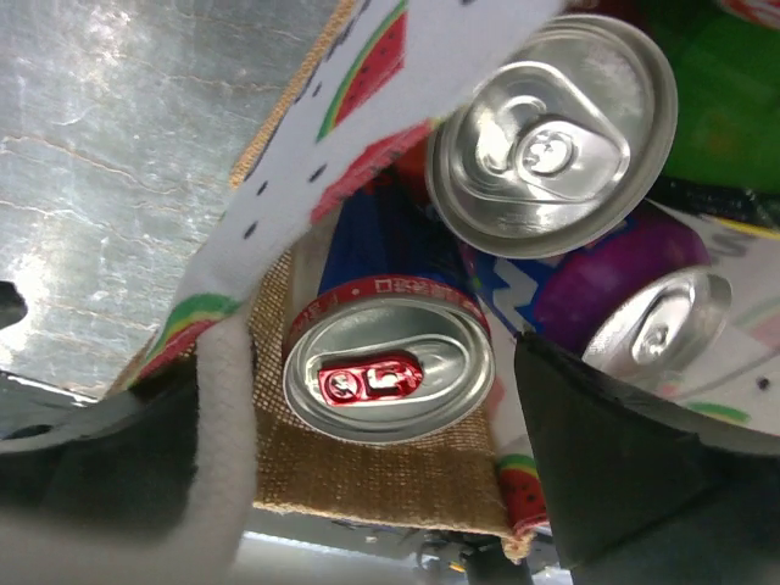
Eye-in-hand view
The depth of the beverage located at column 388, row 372 is eleven centimetres.
